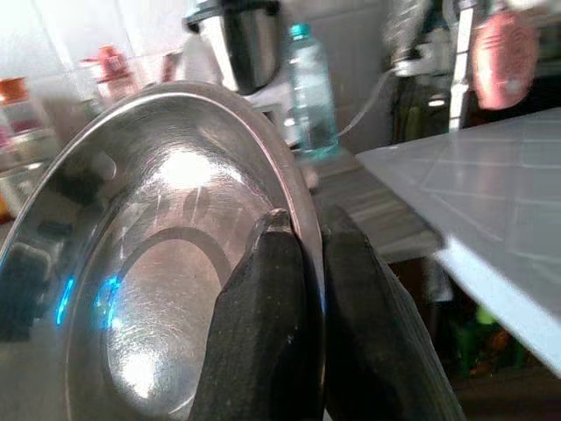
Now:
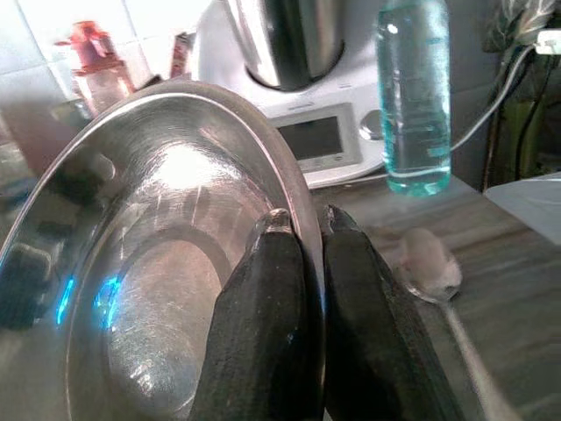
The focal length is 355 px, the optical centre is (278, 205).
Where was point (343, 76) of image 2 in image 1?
[276, 86]
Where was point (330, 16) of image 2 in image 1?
[269, 48]
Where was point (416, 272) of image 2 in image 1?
hidden
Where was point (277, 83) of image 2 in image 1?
[236, 90]
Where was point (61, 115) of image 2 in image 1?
[78, 110]
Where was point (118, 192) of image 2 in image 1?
moved
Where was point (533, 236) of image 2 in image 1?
[364, 172]
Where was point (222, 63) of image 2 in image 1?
[199, 76]
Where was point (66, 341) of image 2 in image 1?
moved
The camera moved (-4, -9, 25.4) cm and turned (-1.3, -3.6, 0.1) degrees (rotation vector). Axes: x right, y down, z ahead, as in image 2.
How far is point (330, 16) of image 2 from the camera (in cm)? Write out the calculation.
In image 1: (269, 48)
Lens distortion: small
With the camera's turn undone = (269, 48) rotated by (1.3, 3.6, -0.1) degrees = (291, 38)
Parallax in x = 291 - 330 = -39 px
Pixels from centre = 291 - 278 = 13 px
Depth = (focal length * move right - pixels from centre * move ahead) / parallax = (355 * (-4) - 13 * 25.4) / (-39) = (-1420 - 330.2) / (-39) = -1750.2 / (-39) = 44.9 cm
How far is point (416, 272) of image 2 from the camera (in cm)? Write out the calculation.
In image 1: hidden, so can't triangulate
Depth by eye ≈ 26.3 cm
